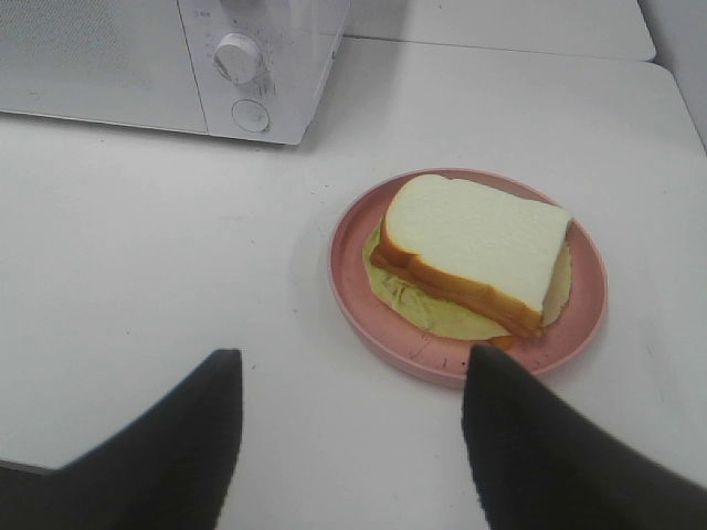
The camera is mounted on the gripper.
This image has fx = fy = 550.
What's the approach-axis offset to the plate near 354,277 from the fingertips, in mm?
About 287 millimetres.

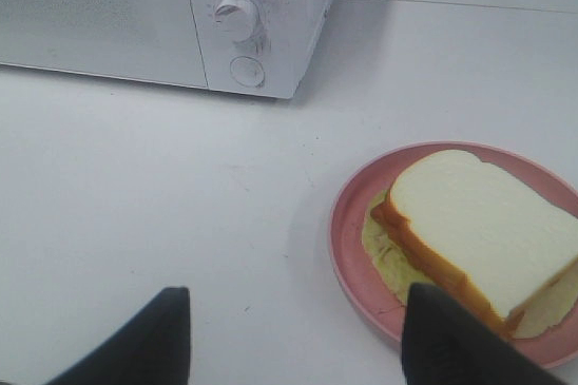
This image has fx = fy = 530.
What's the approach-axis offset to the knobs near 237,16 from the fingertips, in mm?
About 384 millimetres.

